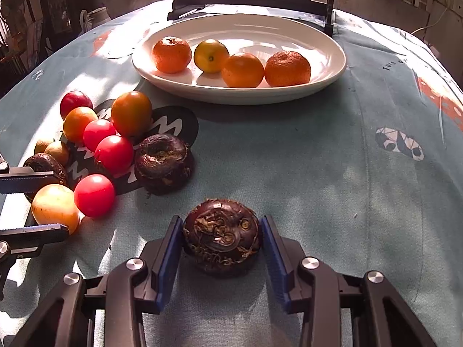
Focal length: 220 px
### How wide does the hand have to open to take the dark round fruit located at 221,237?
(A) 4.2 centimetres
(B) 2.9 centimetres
(A)

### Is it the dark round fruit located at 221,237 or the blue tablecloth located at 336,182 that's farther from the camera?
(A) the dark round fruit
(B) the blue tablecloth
(B)

